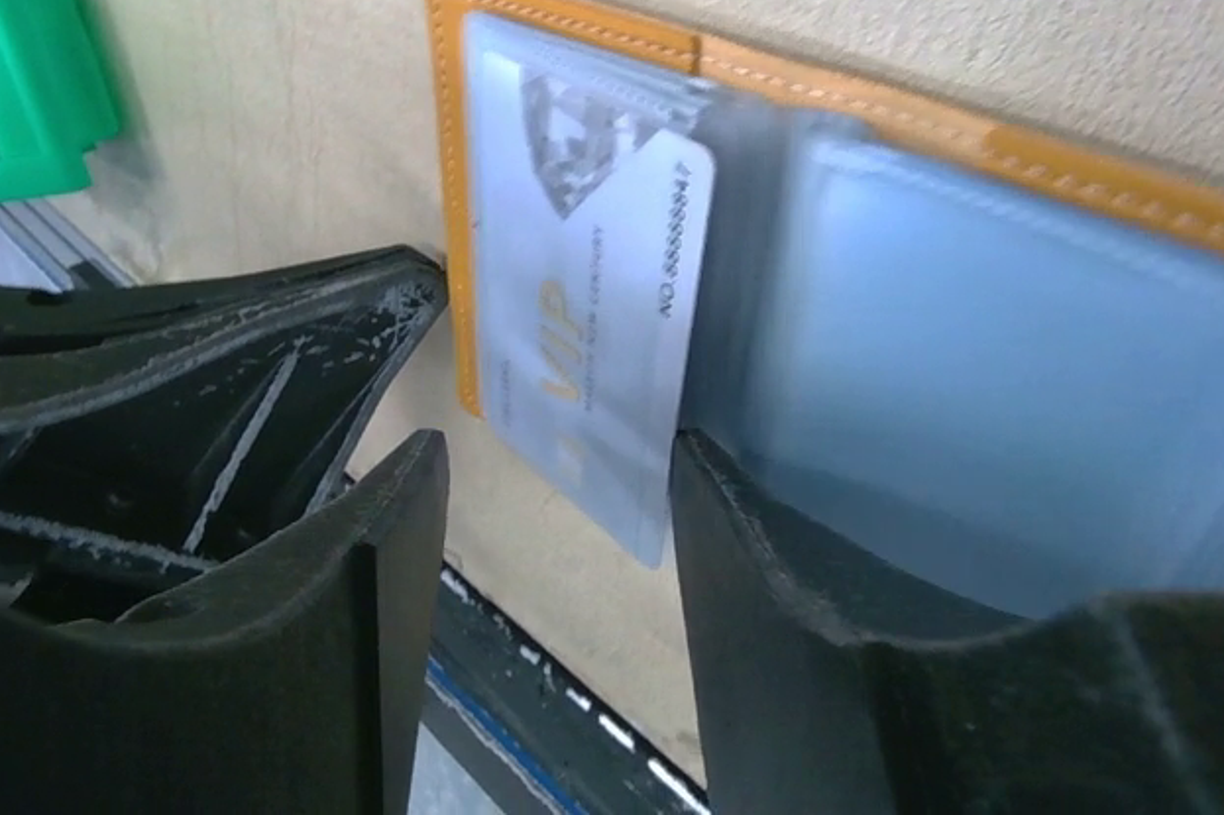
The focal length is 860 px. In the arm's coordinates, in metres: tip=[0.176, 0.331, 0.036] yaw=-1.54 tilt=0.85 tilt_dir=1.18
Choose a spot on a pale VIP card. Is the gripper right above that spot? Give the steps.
Pale VIP card: pixel (588, 175)
Where the gripper would land: (622, 405)
Error right in the image ≈ -0.008 m
Error up in the image ≈ 0.043 m
Image right, in the arm's axes = (cos(yaw), sin(yaw)) = (cos(-1.54), sin(-1.54)) = (0.031, -1.000)
Image up, in the arm's axes = (-sin(yaw), cos(yaw)) = (1.000, 0.031)
Move = error right * image right + error up * image up = -0.008 * (0.031, -1.000) + 0.043 * (1.000, 0.031) = (0.043, 0.009) m
Goal = tip + move = (0.176, 0.331) + (0.043, 0.009) = (0.219, 0.340) m
Length of the move = sqrt(0.043^2 + 0.009^2) = 0.044 m
Lined up (within 0.02 m)? 0.044 >= 0.02, so no
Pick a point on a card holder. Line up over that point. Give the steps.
Card holder: pixel (1038, 344)
Where the gripper would land: (622, 405)
Error right in the image ≈ 0.063 m
Error up in the image ≈ 0.043 m
Image right, in the arm's axes = (cos(yaw), sin(yaw)) = (cos(-1.54), sin(-1.54)) = (0.031, -1.000)
Image up, in the arm's axes = (-sin(yaw), cos(yaw)) = (1.000, 0.031)
Move = error right * image right + error up * image up = 0.063 * (0.031, -1.000) + 0.043 * (1.000, 0.031) = (0.045, -0.062) m
Goal = tip + move = (0.176, 0.331) + (0.045, -0.062) = (0.221, 0.269) m
Length of the move = sqrt(0.045^2 + (-0.062)^2) = 0.077 m
Lined up to begin with (within 0.02 m)? 0.077 >= 0.02, so no
